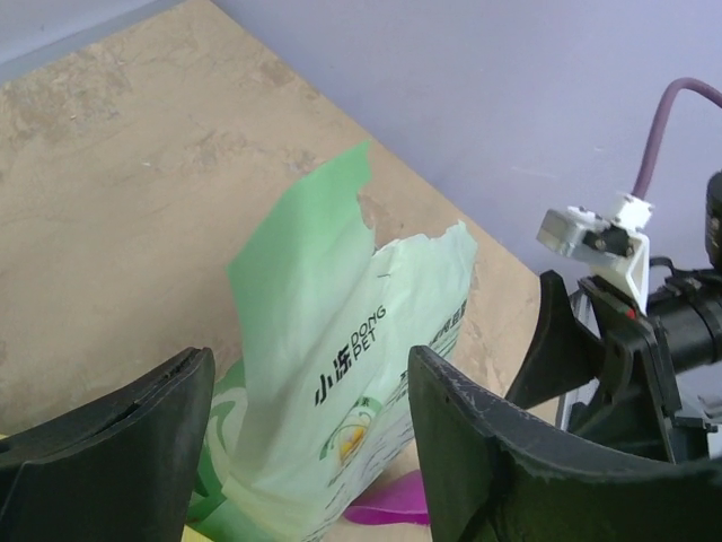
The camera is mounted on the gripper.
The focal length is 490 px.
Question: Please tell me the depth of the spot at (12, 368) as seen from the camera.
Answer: 34 cm

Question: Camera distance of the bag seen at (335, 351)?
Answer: 21 cm

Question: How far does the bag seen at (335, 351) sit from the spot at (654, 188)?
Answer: 58 cm

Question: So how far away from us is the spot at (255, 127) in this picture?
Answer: 58 cm

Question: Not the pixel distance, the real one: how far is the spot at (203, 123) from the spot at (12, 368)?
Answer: 32 cm

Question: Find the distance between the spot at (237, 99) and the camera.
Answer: 59 cm

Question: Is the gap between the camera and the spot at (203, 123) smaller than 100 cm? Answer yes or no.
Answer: Yes

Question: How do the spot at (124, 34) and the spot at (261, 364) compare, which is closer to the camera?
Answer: The spot at (261, 364)

